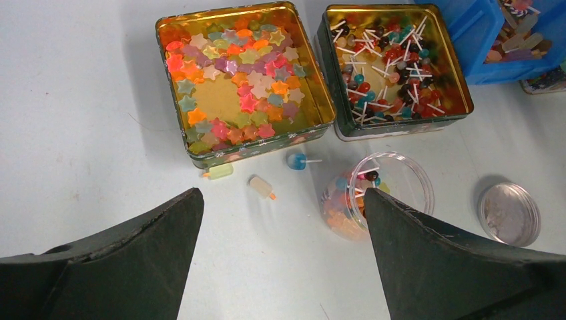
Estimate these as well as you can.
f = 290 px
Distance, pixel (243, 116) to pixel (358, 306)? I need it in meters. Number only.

0.261

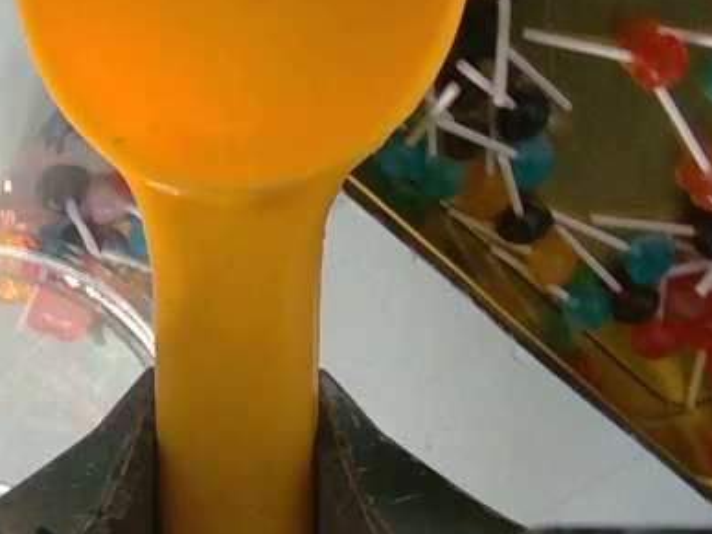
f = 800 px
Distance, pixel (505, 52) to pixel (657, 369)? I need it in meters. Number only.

0.120

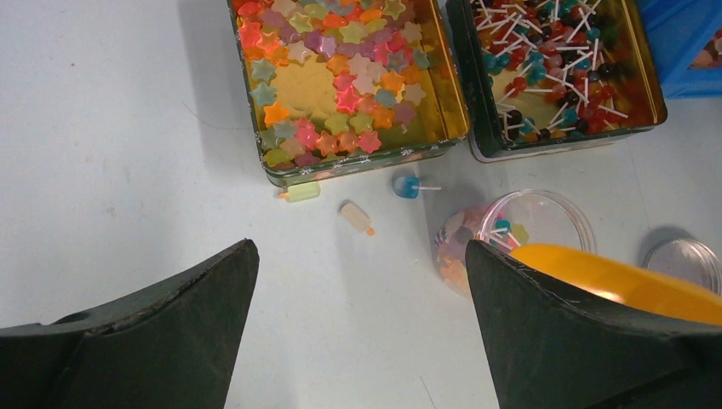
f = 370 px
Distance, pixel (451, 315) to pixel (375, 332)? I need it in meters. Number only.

0.070

